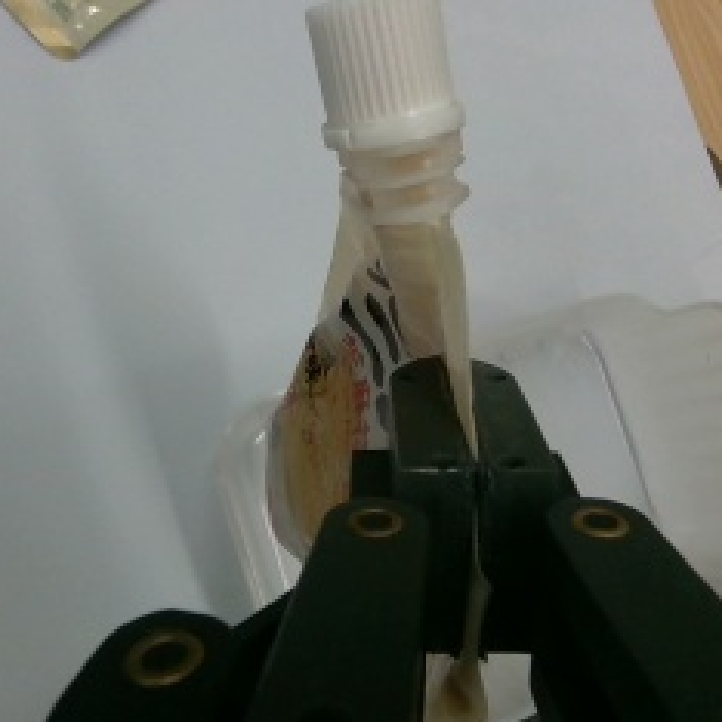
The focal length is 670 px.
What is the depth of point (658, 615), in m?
0.06
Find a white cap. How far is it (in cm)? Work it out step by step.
Position in the image: (377, 38)
Endpoints: (322, 79), (444, 61)
Size in pixels = sqrt((444 - 322)**2 + (79 - 61)**2) = 123 px
Actual size ~ 1.6 cm
Distance = focal length * actual size / size in pixels = 670 * 1.6 / 123 = 8.7 cm
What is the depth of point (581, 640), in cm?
6.4
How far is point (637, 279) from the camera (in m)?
0.39
